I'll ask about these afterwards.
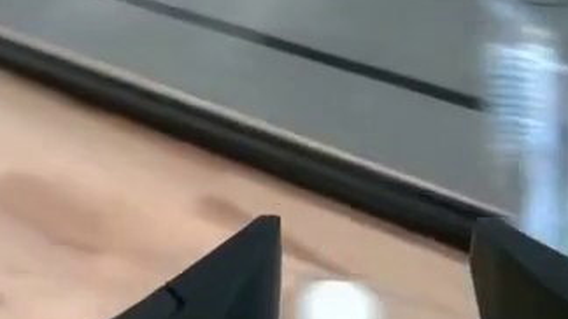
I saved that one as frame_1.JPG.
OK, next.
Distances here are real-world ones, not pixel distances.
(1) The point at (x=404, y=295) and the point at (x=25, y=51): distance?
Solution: Close to 322 mm.
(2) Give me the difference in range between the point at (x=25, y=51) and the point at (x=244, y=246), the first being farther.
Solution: 340 mm farther.
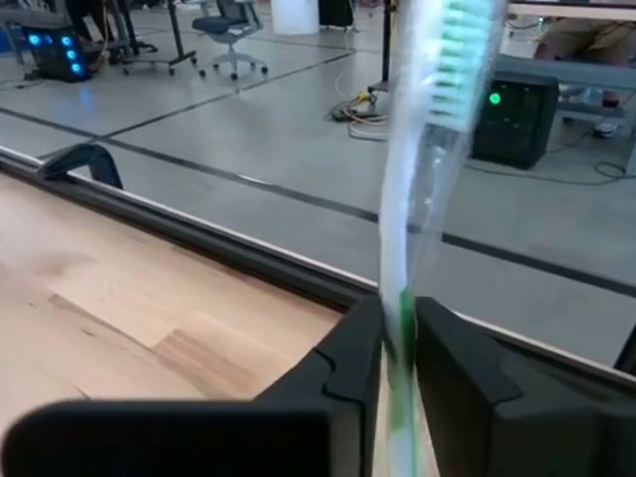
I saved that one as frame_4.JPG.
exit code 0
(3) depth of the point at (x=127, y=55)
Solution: Around 4915 mm.
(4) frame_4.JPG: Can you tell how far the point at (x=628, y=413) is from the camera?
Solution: Looks like 33 mm.
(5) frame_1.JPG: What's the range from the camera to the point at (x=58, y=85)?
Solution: About 419 mm from the camera.
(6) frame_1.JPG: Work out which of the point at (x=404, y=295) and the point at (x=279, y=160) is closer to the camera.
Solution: The point at (x=404, y=295) is nearer.
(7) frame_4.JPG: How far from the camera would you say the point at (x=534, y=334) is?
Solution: I'd say 1424 mm.
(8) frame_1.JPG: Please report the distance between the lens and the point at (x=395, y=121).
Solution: The camera is 1823 mm from the point at (x=395, y=121).
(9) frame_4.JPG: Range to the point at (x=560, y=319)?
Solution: I'd estimate 1476 mm.
